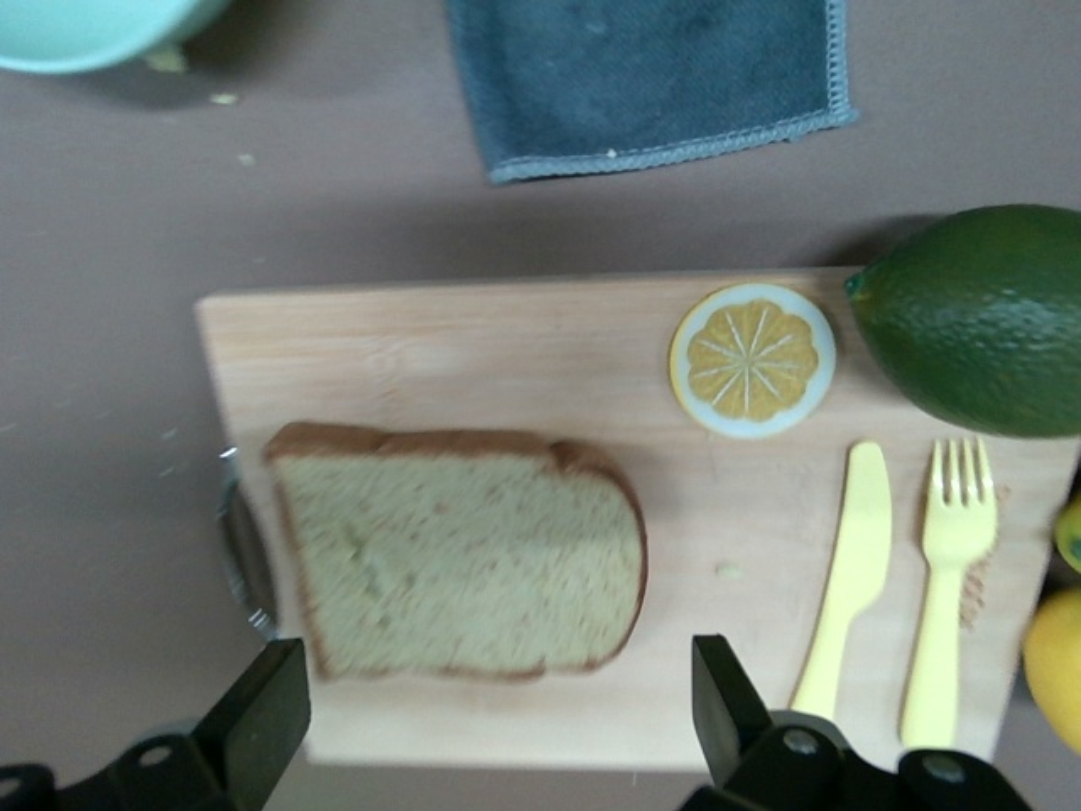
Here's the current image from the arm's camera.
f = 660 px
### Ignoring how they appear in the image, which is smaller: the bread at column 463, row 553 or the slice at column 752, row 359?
the slice

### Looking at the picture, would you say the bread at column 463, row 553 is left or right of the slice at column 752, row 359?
left

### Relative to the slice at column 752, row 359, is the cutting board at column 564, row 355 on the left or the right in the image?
left

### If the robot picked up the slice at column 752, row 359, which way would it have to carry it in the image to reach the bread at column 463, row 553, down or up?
down

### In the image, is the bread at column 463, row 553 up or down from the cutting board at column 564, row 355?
down

